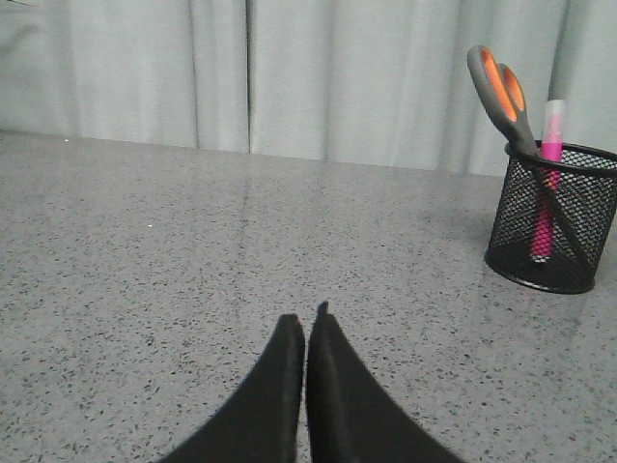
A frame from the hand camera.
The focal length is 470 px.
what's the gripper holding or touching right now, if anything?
Nothing

Distance between the surface at [86, 218] and the scissors at [503, 92] please
Tell me briefly.
It's about 36.0 cm.

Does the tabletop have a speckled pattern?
Yes, it's speckled

Between the surface at [538, 398] and the surface at [416, 15], what's the distance? Tell me briefly.
Just about 46.5 cm.

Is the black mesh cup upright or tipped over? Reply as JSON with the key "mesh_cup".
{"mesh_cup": "upright"}

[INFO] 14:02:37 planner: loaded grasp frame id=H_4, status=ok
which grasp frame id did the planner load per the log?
The planner loaded grasp frame id H_4.

